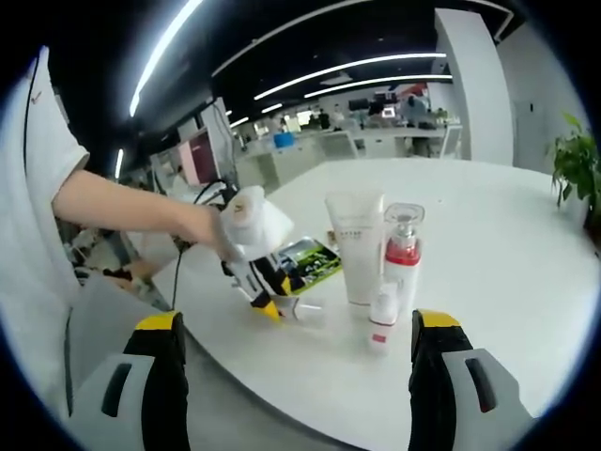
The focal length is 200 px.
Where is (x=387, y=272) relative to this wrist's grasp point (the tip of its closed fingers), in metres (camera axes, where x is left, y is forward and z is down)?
(-0.084, 0.064, -0.007)

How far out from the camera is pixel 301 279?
36.8 cm

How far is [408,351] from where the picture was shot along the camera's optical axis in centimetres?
18.6

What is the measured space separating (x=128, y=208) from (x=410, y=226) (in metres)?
0.315

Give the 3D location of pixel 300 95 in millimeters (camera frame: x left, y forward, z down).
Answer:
(-65, 4088, -3194)

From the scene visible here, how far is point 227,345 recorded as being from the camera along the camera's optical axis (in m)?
0.265

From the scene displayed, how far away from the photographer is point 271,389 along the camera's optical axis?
19.0cm

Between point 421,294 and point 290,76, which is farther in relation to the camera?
point 290,76

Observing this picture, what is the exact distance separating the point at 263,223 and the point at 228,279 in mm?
282

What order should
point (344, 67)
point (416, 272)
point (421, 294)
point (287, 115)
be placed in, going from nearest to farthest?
point (416, 272), point (421, 294), point (344, 67), point (287, 115)

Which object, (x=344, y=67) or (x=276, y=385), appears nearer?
(x=276, y=385)

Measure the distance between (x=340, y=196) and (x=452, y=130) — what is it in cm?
178.4

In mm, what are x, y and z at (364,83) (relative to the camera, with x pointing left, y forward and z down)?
(-1543, 3497, -3287)

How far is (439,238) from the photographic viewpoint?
34.9 cm

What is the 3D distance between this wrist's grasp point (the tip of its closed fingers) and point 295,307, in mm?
166

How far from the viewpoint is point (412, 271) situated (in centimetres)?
17.2

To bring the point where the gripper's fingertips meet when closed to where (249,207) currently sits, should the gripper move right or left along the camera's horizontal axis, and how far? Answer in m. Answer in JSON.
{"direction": "left", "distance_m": 0.057}

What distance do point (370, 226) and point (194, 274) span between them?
0.468 meters

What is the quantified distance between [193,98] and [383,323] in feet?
2.463

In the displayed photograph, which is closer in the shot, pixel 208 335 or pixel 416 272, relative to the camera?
pixel 416 272

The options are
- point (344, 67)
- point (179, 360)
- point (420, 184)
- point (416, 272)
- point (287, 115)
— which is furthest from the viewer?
point (287, 115)

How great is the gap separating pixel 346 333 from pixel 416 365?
204mm

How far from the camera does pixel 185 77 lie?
1.521ft

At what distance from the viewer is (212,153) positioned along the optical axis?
659 mm

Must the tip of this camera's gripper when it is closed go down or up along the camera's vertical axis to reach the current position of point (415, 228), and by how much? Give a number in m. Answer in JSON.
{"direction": "up", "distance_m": 0.054}

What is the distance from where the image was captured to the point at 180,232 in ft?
0.739

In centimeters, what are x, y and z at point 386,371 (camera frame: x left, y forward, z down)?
(-10.7, 17.5, 17.4)
